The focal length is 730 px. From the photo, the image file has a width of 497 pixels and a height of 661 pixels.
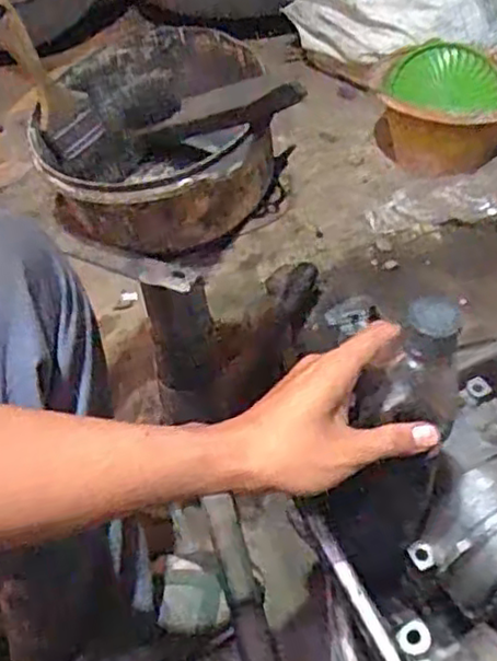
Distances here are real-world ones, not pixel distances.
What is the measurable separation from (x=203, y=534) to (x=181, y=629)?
138 mm

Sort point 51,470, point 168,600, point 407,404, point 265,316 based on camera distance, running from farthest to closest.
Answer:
point 265,316 > point 168,600 > point 407,404 > point 51,470

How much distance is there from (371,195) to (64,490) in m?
0.92

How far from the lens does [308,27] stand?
4.368 feet

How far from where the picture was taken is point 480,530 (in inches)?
21.63

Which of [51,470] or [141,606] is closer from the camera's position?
[51,470]

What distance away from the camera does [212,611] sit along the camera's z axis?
0.74 metres

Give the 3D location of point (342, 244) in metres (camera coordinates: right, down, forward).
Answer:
(0.146, -0.136, 1.129)

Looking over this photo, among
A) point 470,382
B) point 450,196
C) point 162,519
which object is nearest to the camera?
point 470,382

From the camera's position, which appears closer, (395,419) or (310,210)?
(395,419)

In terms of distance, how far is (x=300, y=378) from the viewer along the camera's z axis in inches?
18.23

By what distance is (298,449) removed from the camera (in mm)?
446

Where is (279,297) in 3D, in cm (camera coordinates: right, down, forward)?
(4.1, -4.6, 95.8)

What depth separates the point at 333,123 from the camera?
1376 millimetres

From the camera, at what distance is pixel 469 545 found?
21.60 inches

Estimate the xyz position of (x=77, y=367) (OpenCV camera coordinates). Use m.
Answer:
(-0.116, 0.023, 0.495)

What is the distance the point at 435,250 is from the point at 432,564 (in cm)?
65.4

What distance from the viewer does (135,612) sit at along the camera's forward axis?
67.0 cm

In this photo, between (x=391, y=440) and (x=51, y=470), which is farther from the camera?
(x=391, y=440)

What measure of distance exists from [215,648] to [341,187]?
2.433 ft

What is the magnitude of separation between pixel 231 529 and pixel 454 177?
0.66m

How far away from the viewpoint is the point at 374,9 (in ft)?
4.07

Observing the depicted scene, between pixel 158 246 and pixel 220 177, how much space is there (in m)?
0.09
